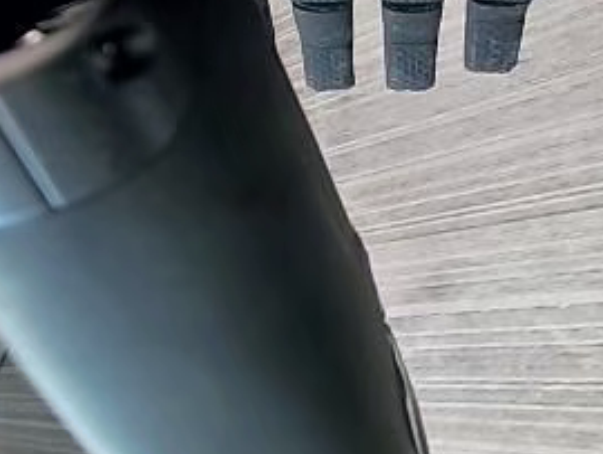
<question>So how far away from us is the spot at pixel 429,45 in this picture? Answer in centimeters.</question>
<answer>around 16.2 centimeters</answer>
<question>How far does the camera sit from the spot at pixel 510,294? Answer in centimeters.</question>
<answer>around 72.0 centimeters</answer>
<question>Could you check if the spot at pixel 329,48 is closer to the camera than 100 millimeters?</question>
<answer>no</answer>
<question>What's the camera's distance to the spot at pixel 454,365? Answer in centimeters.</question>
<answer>around 77.4 centimeters</answer>
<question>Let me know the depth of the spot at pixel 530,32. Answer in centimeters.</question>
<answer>around 69.4 centimeters</answer>
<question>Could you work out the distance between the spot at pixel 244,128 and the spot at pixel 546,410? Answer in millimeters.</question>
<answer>around 722 millimeters</answer>
